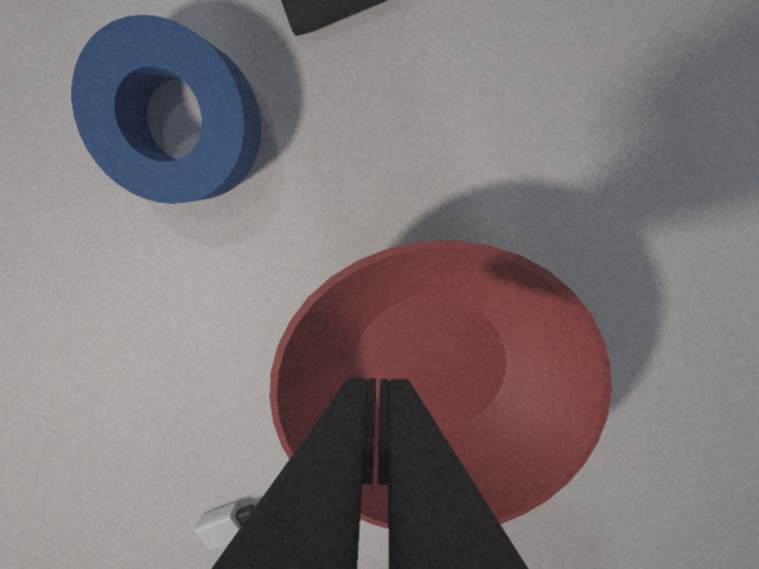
**Question:** Current distance from fingertips to the bowl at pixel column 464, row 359? I need it in metres.
**Answer:** 0.078 m.

**Question:** Between the spot at pixel column 362, row 59 and the spot at pixel column 701, row 336, which sits closer to the tool tip?
**Answer:** The spot at pixel column 362, row 59.

**Question:** How far must the jaws travel forward to reach the level of the roll of tape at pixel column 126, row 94? I need it in metres.
**Answer:** 0.056 m.

